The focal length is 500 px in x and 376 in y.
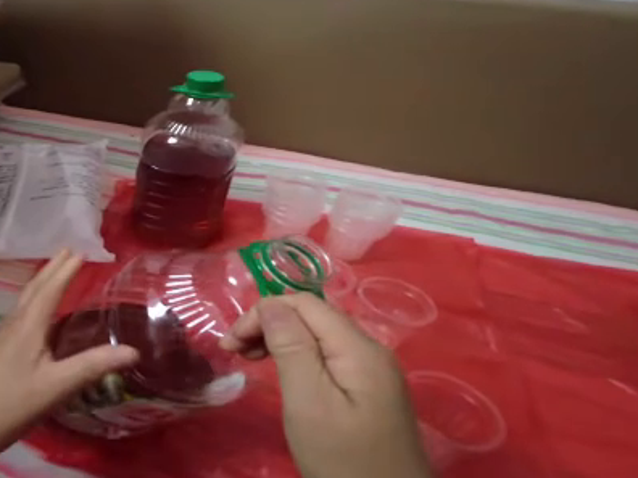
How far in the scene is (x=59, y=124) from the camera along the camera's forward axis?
797mm

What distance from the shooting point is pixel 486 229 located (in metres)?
0.83

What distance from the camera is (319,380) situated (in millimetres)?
239

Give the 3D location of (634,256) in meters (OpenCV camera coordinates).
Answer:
(0.377, 0.011, 0.876)

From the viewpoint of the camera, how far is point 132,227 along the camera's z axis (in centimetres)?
65.6

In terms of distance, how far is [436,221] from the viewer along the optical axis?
0.81 m

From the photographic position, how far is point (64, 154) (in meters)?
0.64

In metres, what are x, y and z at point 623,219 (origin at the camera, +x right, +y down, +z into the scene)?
(0.427, -0.058, 0.997)

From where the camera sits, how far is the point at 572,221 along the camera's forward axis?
933mm

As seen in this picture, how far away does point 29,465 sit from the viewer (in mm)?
407

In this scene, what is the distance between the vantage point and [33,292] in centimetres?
29.6

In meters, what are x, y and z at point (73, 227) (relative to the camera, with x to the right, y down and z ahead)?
(-0.270, -0.004, 0.551)
